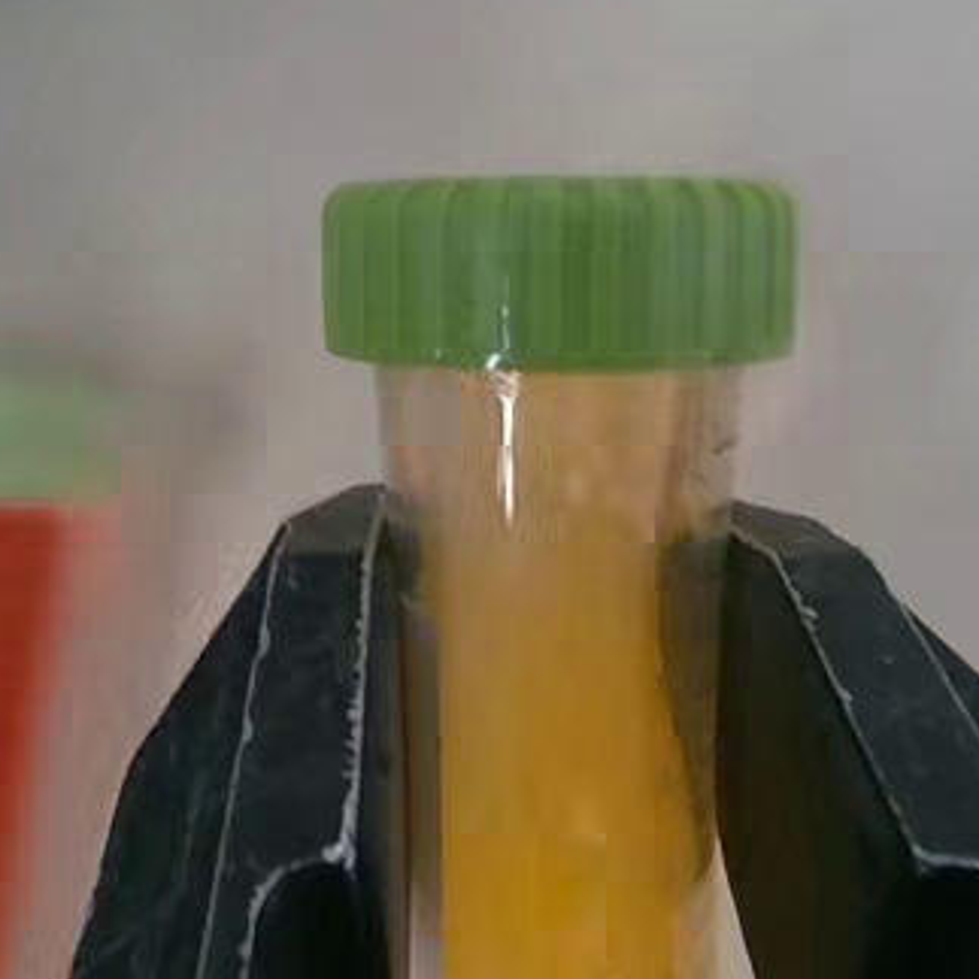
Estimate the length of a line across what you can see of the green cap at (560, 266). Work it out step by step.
Physical span ≈ 1.2 cm
Endpoints: (560, 180), (560, 368)
Span in pixels = 368 - 180 = 188 px
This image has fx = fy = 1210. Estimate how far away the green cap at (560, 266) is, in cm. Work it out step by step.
Depth = focal length * physical span / span in pixels = 1210 * 1.2 / 188 = 7.7 cm
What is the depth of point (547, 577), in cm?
8.3
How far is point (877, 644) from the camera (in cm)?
7.2
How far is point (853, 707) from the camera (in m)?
0.066
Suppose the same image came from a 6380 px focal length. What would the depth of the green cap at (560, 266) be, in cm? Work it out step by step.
Depth = focal length * physical span / span in pixels = 6380 * 1.2 / 188 = 40.7 cm
